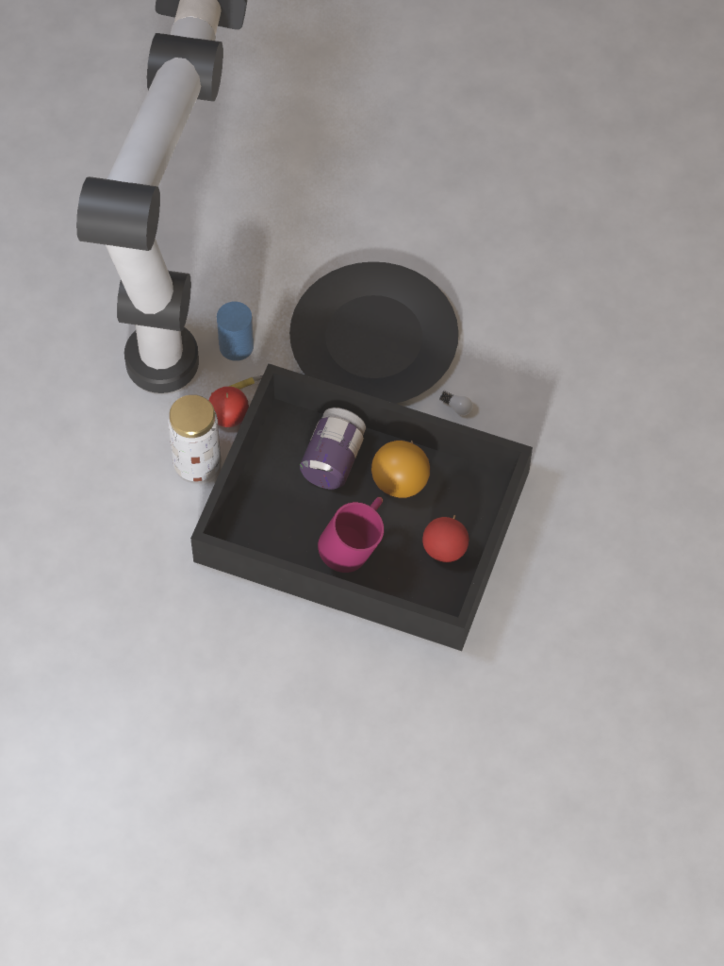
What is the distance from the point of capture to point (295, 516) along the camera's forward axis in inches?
136.66

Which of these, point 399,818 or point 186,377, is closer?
point 399,818

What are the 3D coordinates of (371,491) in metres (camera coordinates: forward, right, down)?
(3.491, 0.014, 0.011)

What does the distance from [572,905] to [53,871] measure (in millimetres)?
687

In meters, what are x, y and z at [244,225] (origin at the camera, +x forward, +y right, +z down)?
(3.709, -0.179, -0.391)

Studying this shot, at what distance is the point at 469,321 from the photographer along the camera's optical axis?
3.63 m

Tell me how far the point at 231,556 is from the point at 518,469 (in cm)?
42.1

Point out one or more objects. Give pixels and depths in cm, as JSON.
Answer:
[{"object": "mug", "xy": [351, 536], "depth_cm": 341.4}, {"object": "bulb", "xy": [457, 403], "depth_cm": 353.5}]

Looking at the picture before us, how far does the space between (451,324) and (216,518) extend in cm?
47.7

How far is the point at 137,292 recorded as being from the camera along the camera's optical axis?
3308 millimetres

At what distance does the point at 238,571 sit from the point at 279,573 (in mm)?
72

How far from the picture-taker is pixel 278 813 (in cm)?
326.3

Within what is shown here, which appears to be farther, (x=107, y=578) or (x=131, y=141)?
(x=107, y=578)

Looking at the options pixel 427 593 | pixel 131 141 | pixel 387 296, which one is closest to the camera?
pixel 131 141

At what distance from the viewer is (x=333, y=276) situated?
365.0 centimetres

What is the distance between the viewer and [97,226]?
3045mm

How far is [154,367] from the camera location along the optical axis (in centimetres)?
354.6

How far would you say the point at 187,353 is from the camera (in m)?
3.56
